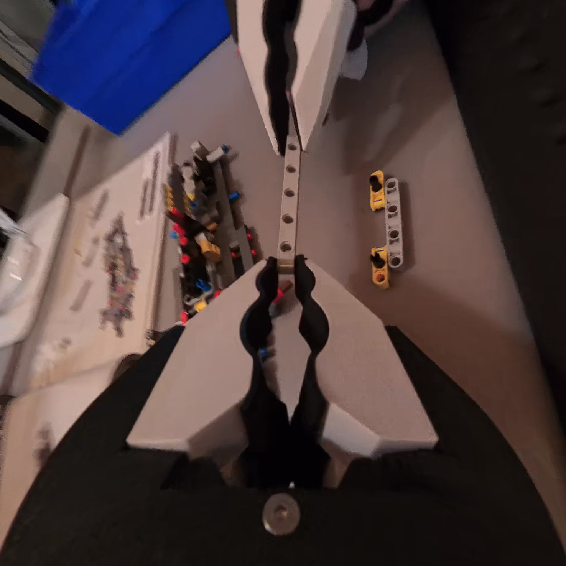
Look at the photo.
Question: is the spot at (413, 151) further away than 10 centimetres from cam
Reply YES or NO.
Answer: YES

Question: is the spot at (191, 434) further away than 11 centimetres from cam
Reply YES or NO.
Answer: NO

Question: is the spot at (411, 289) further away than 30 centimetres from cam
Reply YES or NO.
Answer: NO

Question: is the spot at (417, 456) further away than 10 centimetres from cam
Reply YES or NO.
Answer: NO

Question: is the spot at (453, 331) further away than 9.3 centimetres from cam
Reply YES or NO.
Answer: YES

